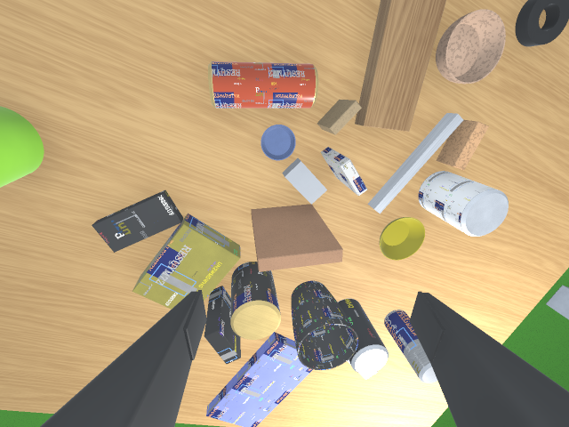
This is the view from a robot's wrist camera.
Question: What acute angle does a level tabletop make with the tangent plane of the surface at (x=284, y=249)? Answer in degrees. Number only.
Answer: 90

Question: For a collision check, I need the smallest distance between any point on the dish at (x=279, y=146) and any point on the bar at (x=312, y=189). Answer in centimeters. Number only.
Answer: 1.3

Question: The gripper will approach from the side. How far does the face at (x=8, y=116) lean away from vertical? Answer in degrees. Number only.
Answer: 3

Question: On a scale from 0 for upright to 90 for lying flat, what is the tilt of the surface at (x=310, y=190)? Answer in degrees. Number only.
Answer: 90

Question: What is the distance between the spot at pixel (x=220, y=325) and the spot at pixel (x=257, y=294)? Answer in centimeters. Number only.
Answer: 7.5

